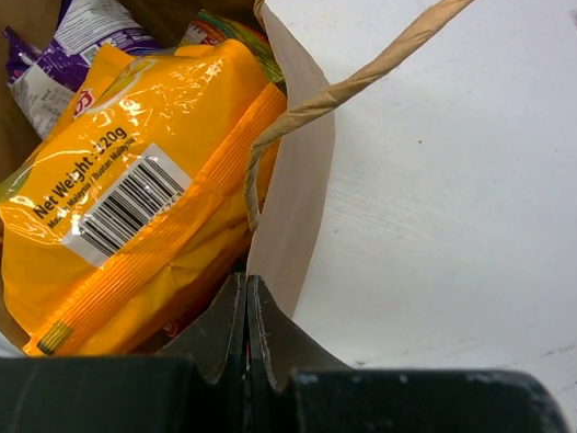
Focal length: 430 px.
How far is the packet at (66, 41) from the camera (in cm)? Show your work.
Actual size ≈ 8.8 cm
Edges: (9, 85), (118, 2)
Size in the image = sqrt((118 - 9)^2 + (85 - 2)^2) = 137 px
Distance from the camera = focal length * actual size / size in the image = 430 * 8.8 / 137 = 27.6 cm
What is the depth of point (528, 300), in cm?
41.6
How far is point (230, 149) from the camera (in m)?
0.16
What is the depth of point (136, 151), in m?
0.15
